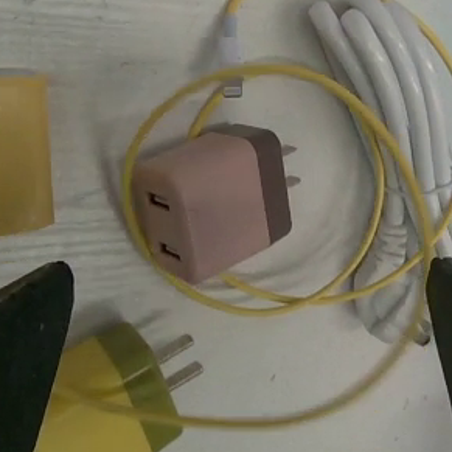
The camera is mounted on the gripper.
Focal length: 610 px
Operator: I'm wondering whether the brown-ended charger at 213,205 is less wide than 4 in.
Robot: Yes
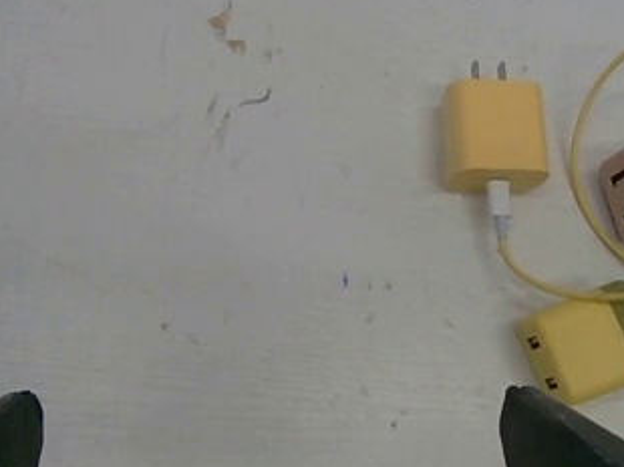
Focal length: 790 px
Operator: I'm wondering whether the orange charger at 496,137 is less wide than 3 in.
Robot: Yes
